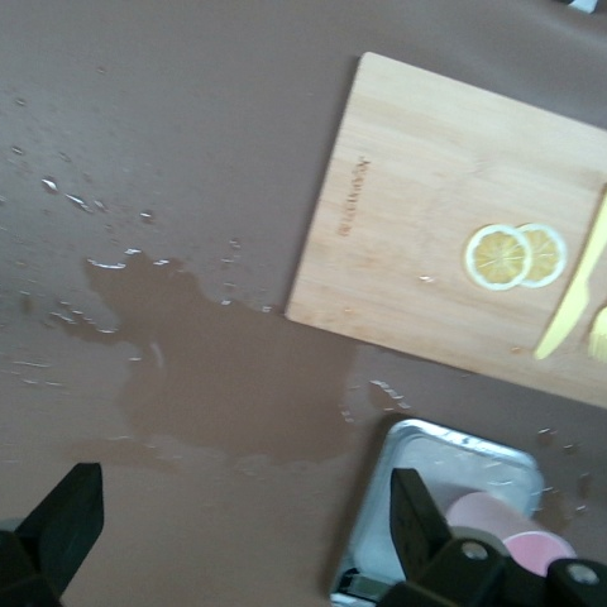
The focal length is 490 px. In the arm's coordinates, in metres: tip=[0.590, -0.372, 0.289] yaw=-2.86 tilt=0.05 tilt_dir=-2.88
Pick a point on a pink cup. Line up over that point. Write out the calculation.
Pink cup: pixel (531, 544)
Spot straight below the gripper: (253, 347)
Gap right in the picture ~ 0.201 m
Gap up in the picture ~ -0.130 m
Picture right, in the arm's axes = (cos(yaw), sin(yaw)) = (cos(-2.86), sin(-2.86)) = (-0.961, -0.278)
Picture up, in the arm's axes = (-sin(yaw), cos(yaw)) = (0.278, -0.961)
Move = gap right * picture right + gap up * picture up = 0.201 * (-0.961, -0.278) + (-0.130) * (0.278, -0.961) = (-0.229, 0.069) m
New position = tip + move = (0.590, -0.372) + (-0.229, 0.069) = (0.361, -0.303) m
Length of the move = sqrt((-0.229)**2 + 0.069**2) = 0.239 m
Lined up to begin with (within 0.02 m)? 0.239 >= 0.02, so no
